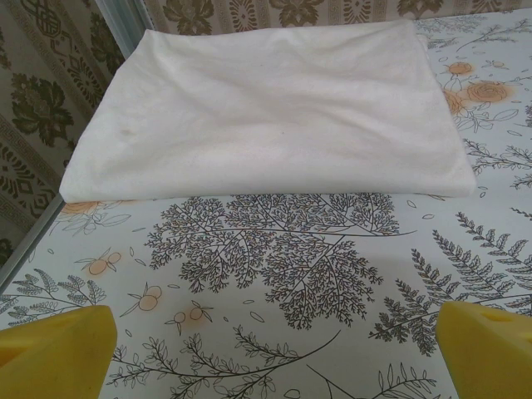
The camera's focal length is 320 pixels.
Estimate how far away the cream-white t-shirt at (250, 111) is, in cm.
23.5
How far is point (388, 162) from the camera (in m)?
0.19
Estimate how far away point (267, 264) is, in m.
0.18
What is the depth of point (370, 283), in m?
0.17
